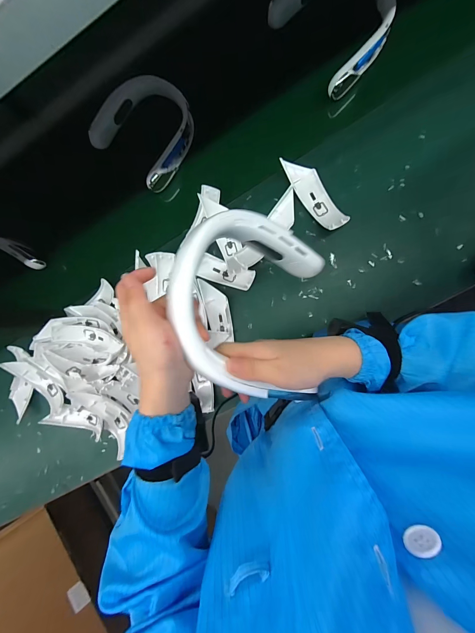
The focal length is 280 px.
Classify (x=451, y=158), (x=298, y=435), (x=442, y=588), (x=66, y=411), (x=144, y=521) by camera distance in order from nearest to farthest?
(x=442, y=588), (x=144, y=521), (x=298, y=435), (x=451, y=158), (x=66, y=411)

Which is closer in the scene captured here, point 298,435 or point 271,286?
point 298,435

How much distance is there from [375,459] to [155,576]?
0.213 metres

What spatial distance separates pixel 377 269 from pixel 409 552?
48.7 cm

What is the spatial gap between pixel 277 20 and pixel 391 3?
21.0 cm

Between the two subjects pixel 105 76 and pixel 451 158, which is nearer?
pixel 451 158

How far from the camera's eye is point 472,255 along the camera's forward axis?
0.526 m

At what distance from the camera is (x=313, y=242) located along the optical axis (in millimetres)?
572

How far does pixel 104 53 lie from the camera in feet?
2.179

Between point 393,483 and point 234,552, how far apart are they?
146 millimetres

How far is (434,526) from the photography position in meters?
0.169

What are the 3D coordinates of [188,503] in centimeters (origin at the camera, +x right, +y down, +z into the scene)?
(-4.8, 18.4, 27.4)

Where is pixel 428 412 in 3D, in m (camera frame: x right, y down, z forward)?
(0.150, 0.075, 0.219)

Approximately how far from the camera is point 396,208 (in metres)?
0.549

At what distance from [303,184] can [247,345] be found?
417 mm

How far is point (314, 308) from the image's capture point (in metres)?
0.578

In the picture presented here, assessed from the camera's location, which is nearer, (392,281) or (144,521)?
(144,521)

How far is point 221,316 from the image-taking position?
1.983 feet

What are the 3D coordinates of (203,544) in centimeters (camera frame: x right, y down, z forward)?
(-3.4, 22.9, 27.9)

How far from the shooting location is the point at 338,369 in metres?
0.279

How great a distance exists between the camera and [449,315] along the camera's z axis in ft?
0.904

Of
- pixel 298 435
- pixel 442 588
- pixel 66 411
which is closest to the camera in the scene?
pixel 442 588

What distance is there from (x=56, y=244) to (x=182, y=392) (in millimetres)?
651
